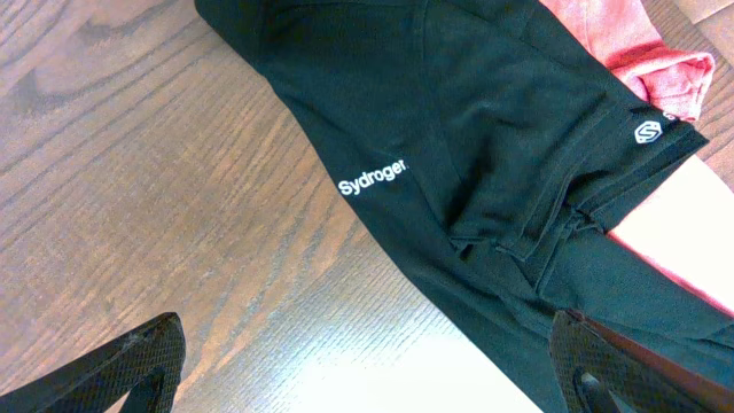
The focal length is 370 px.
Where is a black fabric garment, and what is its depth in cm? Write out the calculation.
Pixel: (475, 127)
Edge pixels: (397, 263), (596, 62)
Size in the image = √((596 − 397)² + (263 − 62)²) = 283 px
True size ≈ 22.2 cm
Depth = focal length × true size ÷ size in the image = 370 × 22.2 ÷ 283 = 29.0 cm
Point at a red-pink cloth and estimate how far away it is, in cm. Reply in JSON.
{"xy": [677, 230], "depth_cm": 30.2}
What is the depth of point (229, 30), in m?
0.301
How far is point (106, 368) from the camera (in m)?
0.072
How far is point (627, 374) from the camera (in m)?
0.066
